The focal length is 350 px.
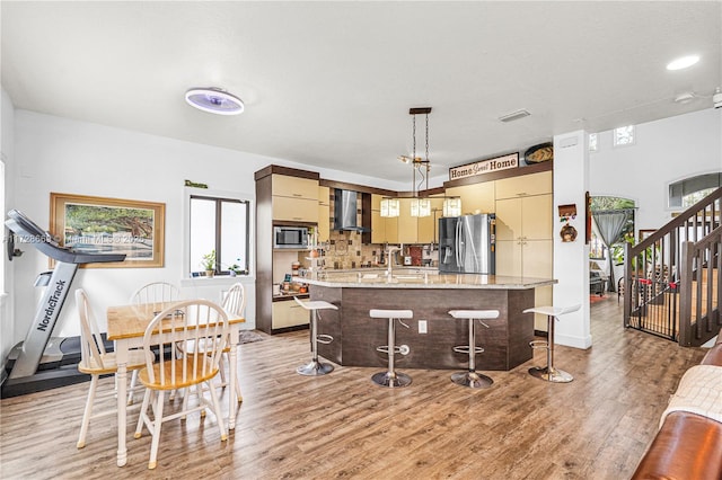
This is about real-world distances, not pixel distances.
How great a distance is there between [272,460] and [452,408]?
1.41 metres

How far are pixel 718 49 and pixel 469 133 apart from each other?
2.26m

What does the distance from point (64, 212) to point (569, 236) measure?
6052mm

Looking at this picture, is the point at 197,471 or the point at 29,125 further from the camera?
the point at 29,125

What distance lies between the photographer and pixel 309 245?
5707 millimetres

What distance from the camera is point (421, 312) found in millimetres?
3568

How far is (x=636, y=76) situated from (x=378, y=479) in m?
3.65

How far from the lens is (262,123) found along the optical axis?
162 inches

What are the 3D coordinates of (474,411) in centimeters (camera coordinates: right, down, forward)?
(87, 132, 268)

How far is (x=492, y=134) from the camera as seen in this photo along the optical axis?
452 centimetres

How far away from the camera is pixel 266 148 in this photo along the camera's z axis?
5.13 meters

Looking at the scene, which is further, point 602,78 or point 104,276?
point 104,276

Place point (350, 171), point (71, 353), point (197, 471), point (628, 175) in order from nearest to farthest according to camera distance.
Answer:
point (197, 471) < point (71, 353) < point (350, 171) < point (628, 175)

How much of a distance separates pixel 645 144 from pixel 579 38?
9355 millimetres

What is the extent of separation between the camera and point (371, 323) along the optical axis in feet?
11.8

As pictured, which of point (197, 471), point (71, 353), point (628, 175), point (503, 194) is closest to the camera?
point (197, 471)

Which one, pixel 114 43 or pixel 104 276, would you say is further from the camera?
pixel 104 276

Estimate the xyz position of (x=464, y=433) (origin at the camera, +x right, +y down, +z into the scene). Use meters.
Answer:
(0.70, 1.32, 2.37)

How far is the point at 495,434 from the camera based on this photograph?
236cm

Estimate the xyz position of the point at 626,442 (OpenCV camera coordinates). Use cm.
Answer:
(171, 130, 224)

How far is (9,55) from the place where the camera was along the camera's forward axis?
8.69 feet

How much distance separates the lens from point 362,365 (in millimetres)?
3629

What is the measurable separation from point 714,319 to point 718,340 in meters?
2.69
